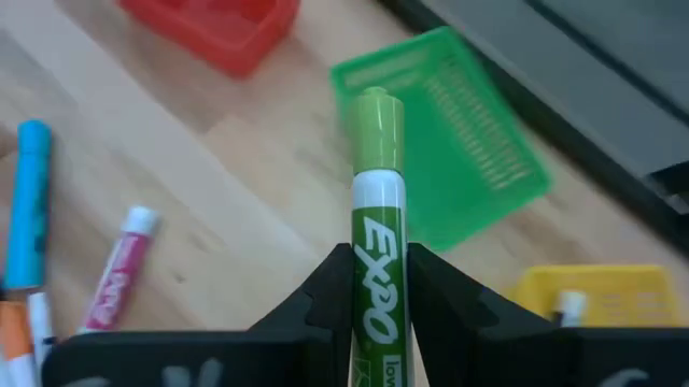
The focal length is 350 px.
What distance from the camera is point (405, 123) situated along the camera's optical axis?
12.41 inches

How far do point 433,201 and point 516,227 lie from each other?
0.254 ft

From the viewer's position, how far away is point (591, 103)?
48.16 inches

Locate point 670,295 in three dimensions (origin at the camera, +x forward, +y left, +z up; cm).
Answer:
(24.2, -22.7, -7.0)

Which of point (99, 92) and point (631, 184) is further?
point (631, 184)

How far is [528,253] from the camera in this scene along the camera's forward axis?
29.6cm

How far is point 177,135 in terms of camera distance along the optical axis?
0.926 feet

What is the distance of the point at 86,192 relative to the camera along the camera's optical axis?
0.259 meters

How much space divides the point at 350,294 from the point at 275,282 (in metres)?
0.192

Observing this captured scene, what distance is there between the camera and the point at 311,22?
0.336 m

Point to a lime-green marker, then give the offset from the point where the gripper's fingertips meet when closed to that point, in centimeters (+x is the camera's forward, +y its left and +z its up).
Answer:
(378, 258), offset (-1.5, 0.2, 0.2)

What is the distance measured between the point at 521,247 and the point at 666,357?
11.33 inches

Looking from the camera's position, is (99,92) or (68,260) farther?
(99,92)

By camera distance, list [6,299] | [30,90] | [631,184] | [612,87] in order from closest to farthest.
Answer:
[6,299] → [30,90] → [631,184] → [612,87]

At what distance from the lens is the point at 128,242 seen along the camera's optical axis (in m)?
0.239

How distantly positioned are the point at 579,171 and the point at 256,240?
30.2cm

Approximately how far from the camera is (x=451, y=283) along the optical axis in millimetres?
77

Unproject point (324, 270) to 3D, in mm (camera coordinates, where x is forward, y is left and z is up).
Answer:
(85, 5, -18)
